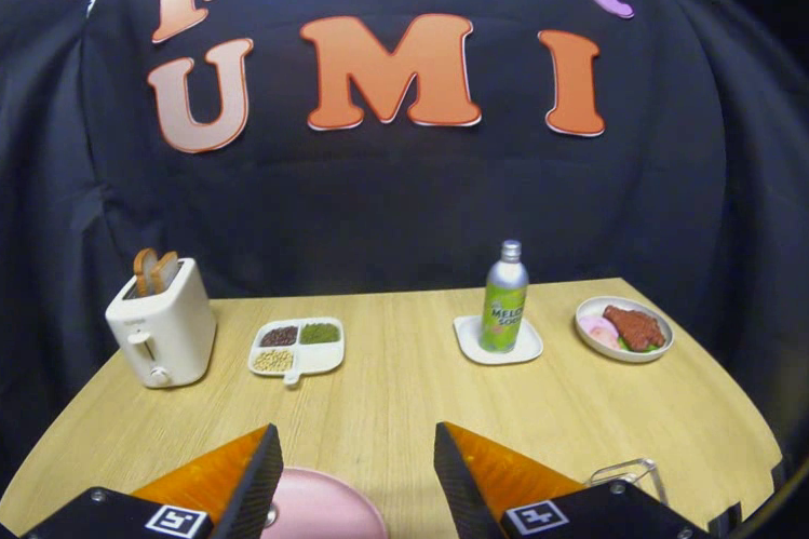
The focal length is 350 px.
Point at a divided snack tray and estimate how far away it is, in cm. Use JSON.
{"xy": [318, 356], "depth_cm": 56.0}
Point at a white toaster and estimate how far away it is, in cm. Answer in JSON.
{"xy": [163, 322], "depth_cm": 44.8}
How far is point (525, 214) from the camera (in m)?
0.712
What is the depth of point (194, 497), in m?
0.080
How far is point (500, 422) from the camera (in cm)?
39.6
